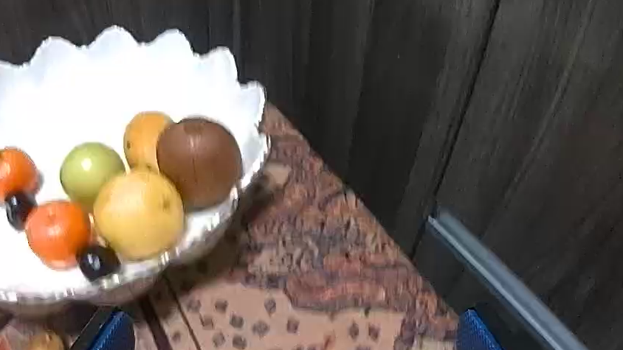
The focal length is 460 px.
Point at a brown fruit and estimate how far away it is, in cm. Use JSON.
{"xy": [199, 155], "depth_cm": 26.9}
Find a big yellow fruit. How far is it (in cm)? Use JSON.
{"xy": [138, 211], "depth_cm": 25.3}
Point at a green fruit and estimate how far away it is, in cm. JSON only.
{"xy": [88, 165], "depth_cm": 28.8}
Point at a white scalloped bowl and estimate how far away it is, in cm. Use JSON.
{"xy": [68, 96], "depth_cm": 37.4}
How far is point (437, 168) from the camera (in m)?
0.387
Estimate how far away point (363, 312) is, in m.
0.273
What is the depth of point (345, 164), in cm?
50.7
